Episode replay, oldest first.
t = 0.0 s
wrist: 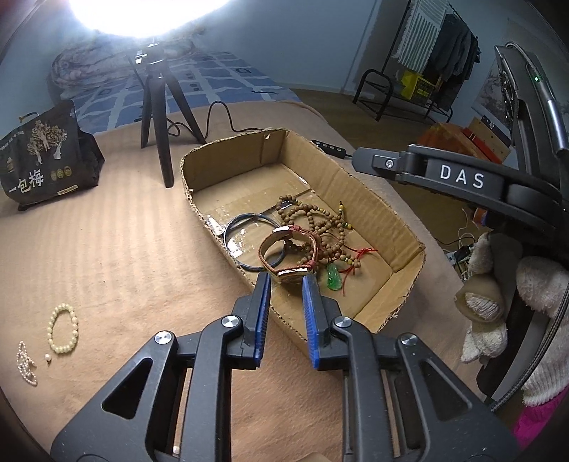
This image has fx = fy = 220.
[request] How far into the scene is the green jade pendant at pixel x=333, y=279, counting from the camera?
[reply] approximately 22.4 centimeters
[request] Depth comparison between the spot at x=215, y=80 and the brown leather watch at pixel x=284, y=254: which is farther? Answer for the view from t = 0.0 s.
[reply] the spot at x=215, y=80
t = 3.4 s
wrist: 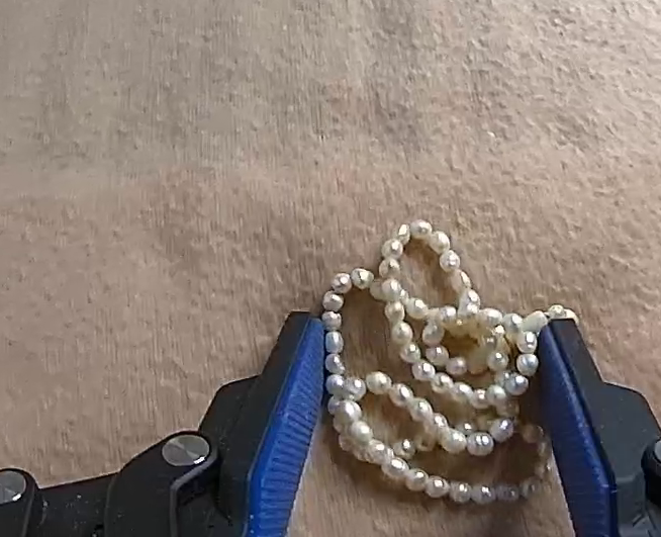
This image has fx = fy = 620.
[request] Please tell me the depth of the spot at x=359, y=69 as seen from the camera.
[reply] approximately 14.2 centimeters
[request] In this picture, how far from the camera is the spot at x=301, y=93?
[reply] approximately 14.0 centimeters
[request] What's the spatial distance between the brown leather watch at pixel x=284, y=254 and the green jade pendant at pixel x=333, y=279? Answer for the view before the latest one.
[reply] approximately 6.0 centimeters
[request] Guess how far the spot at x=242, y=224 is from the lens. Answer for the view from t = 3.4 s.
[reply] approximately 13.1 centimeters
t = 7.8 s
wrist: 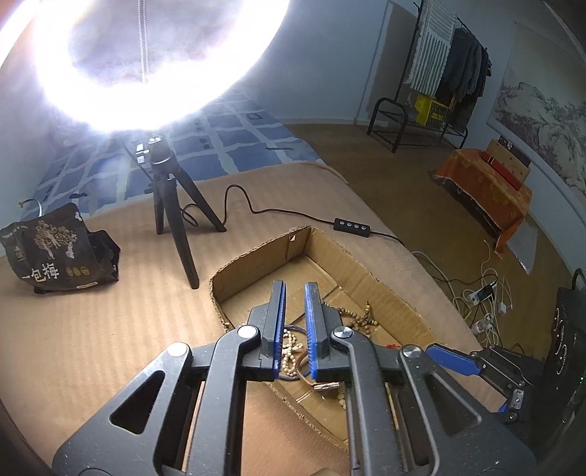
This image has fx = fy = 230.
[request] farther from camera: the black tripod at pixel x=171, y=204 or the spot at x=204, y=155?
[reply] the spot at x=204, y=155
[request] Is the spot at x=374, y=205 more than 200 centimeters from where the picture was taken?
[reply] no
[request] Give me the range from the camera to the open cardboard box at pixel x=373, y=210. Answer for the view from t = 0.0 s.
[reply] approximately 25.4 centimeters
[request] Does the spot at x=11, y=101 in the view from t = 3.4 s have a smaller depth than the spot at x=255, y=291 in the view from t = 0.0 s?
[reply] no
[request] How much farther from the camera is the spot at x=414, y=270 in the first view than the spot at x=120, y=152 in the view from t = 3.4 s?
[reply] 6.2 centimeters
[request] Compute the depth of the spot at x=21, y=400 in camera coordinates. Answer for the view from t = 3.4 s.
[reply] approximately 12.1 centimeters
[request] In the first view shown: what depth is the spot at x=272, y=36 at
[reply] approximately 113.4 centimeters
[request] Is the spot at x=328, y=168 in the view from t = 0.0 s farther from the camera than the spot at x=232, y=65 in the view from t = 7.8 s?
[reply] yes
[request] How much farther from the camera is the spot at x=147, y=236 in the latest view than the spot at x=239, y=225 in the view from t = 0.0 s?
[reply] 8.5 centimeters
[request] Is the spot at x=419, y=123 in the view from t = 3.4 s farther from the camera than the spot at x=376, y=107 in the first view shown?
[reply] no
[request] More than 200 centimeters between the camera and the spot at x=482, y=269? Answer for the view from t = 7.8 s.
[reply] no
